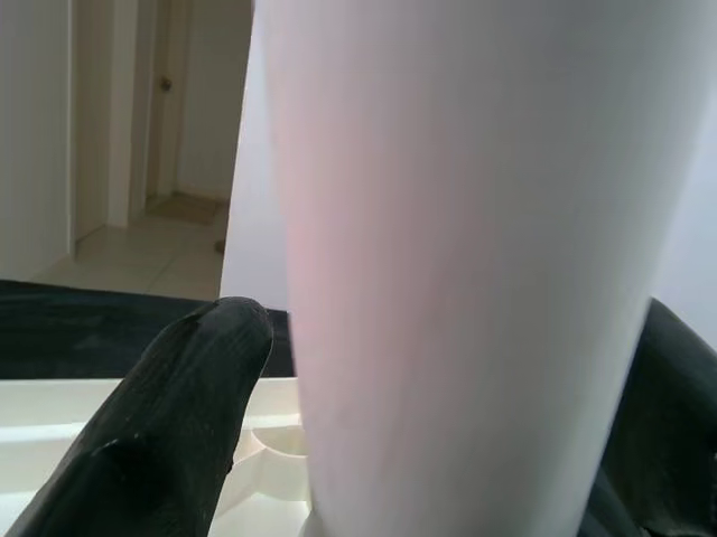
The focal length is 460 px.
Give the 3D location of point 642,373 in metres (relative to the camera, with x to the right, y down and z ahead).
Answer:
(0.042, 0.017, 0.068)

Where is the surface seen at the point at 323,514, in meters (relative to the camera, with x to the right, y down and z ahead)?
(-0.006, 0.040, 0.071)

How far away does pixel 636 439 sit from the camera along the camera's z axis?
0.221 feet

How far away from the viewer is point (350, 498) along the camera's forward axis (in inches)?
2.58

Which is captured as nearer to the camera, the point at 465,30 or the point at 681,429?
the point at 465,30

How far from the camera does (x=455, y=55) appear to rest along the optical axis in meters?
0.042

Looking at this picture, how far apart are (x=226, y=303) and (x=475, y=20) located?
0.064 m

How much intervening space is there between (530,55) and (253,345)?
6.1cm

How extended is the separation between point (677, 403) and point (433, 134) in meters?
0.052

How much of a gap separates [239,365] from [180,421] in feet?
0.048

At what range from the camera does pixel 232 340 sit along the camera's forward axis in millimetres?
76

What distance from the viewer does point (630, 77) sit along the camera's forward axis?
0.144ft

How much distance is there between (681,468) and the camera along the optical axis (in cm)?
6.1

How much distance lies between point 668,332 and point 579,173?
0.039 metres

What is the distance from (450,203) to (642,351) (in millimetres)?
45

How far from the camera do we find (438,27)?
0.041 metres

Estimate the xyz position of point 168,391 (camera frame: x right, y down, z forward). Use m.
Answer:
(-0.026, 0.018, 0.062)

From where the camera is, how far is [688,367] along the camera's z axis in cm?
6.4

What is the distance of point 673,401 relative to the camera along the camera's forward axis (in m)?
0.063
